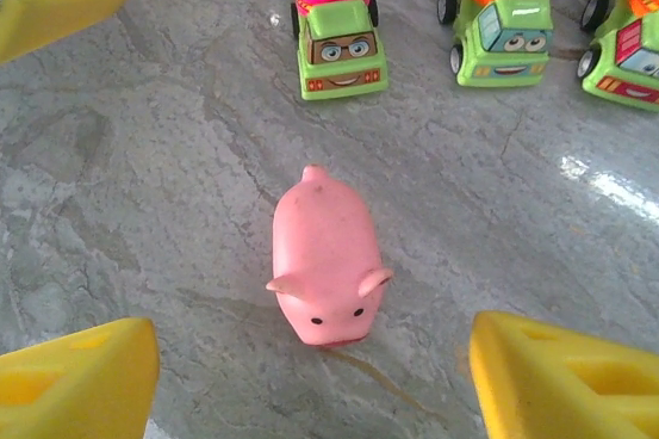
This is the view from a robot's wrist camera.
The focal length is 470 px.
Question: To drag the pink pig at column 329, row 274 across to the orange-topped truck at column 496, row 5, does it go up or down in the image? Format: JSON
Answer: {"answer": "up"}

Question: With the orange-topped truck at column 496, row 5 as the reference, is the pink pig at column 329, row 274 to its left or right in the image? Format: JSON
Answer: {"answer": "left"}

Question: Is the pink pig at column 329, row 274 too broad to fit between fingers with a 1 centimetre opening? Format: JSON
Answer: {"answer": true}

